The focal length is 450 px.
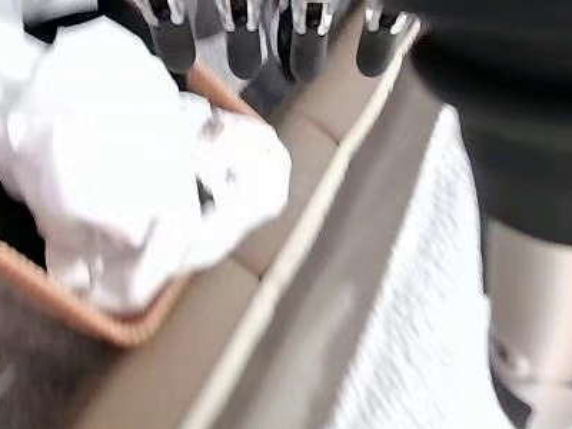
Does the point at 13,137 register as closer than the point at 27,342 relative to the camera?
Yes

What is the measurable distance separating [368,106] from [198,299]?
0.961 ft

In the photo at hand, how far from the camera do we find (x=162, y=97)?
0.430 meters

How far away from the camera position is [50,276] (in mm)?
434

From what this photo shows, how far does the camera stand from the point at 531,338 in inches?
3.31

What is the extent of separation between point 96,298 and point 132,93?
0.653 ft

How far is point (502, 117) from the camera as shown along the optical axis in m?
0.062

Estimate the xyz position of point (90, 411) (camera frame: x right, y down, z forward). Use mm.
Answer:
(-170, 171, 396)

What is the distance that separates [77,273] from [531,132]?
44.9 cm

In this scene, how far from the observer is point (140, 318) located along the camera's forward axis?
0.429m

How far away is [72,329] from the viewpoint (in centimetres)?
56.1

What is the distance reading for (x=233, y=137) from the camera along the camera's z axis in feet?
1.572

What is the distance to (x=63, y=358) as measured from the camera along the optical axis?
1.818ft

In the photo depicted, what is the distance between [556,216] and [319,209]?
420mm

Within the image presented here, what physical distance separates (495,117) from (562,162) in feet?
0.035

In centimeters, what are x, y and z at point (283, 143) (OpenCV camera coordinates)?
(-0.2, -7.9, 49.4)

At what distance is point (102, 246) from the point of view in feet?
1.386

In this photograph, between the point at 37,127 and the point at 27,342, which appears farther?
the point at 27,342

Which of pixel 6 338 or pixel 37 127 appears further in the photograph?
pixel 6 338

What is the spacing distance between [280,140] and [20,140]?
24.6cm

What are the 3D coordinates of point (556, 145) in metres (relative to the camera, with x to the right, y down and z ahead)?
(0.036, -0.009, 0.059)
